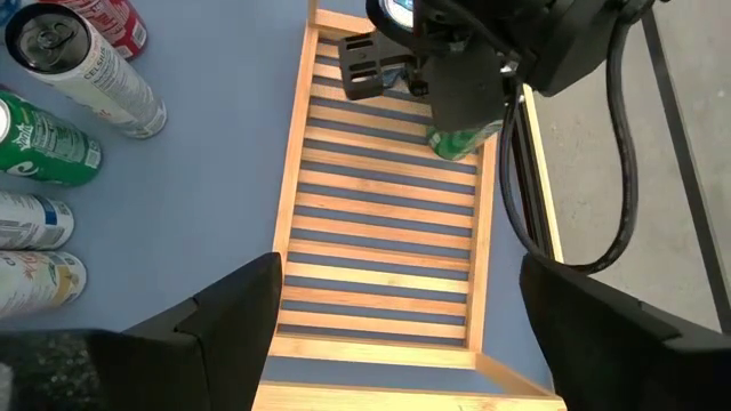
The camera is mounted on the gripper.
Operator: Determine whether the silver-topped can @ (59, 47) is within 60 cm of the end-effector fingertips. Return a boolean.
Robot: True
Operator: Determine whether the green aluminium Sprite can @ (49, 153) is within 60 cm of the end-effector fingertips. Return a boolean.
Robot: True
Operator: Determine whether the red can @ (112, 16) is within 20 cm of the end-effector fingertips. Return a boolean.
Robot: False
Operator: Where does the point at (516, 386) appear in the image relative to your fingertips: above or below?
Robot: Below
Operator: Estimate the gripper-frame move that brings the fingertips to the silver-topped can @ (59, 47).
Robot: 23.9 cm to the left, 7.1 cm up, 19.7 cm forward
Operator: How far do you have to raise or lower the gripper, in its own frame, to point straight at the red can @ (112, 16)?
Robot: 10.5 cm up
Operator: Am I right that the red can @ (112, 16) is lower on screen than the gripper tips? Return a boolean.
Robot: False
